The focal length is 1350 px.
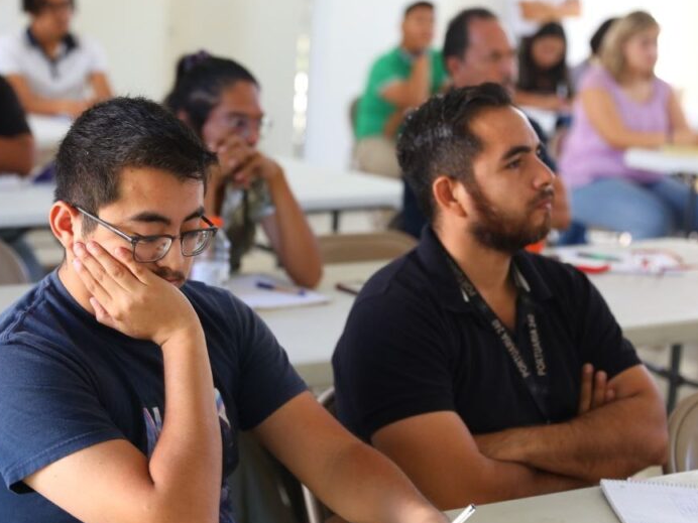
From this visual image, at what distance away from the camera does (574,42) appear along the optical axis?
10.4 m

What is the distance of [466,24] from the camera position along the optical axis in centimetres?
483

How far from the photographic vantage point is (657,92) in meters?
6.16

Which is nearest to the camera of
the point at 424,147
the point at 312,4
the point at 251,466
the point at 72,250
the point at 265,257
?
the point at 72,250

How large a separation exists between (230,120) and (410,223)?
4.46ft

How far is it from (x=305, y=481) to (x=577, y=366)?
0.78 m

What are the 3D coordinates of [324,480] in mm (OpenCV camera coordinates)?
(-35, 311, 1905)

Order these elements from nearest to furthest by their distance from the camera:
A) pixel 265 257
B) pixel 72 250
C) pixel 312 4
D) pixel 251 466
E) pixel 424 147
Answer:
pixel 72 250 → pixel 251 466 → pixel 424 147 → pixel 265 257 → pixel 312 4

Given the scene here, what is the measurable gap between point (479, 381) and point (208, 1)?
752 cm

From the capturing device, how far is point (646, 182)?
6.05 meters

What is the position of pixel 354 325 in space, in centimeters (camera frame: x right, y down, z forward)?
(1, 11, 239)

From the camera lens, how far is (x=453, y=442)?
223cm

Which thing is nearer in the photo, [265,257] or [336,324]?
[336,324]

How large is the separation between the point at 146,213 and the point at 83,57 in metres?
5.21

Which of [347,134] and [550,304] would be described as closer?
[550,304]

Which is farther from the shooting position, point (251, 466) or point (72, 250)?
point (251, 466)

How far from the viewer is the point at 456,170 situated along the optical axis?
2587 millimetres

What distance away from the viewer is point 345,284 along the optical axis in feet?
11.0

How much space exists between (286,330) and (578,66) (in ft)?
19.9

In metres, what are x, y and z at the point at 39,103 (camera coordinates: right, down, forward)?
(-1.51, -0.77, 6.55)

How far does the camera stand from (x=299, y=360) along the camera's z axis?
2648 mm

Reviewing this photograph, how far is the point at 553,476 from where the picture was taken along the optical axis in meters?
2.37

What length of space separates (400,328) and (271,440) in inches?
17.4
